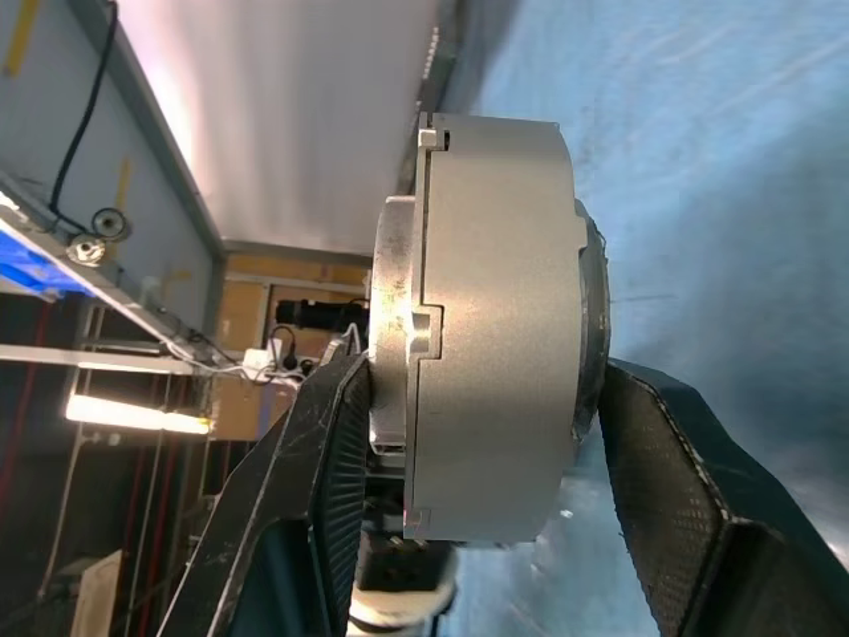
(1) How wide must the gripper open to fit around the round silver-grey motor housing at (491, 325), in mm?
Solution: The round silver-grey motor housing at (491, 325): about 43 mm.
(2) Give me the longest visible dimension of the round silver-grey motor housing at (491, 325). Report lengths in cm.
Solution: Maybe 8.3 cm.
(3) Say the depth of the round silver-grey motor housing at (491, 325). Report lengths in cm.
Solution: It's roughly 8.4 cm from the lens.
